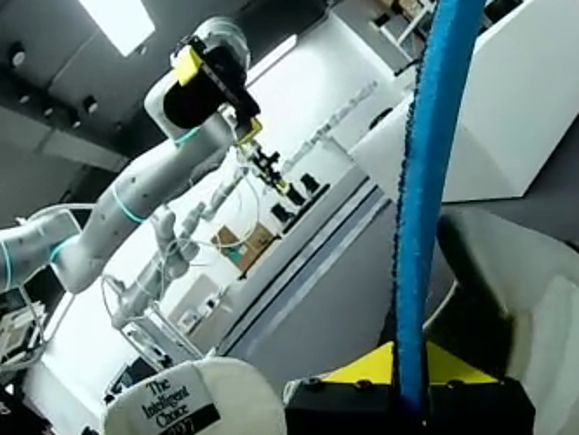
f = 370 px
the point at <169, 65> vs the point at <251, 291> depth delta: 2.67 meters
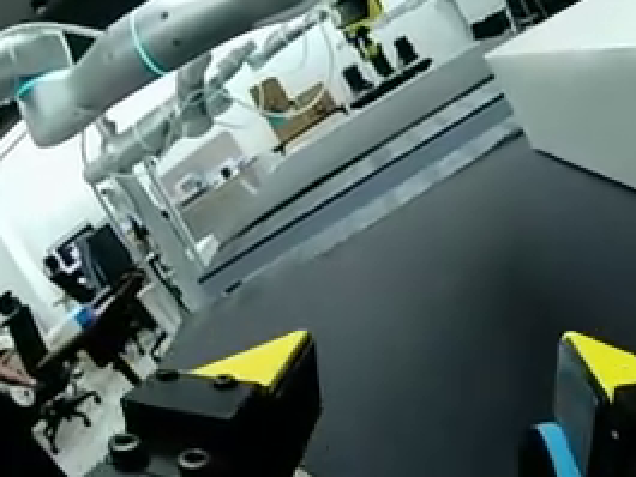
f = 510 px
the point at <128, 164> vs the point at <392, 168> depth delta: 0.73 meters
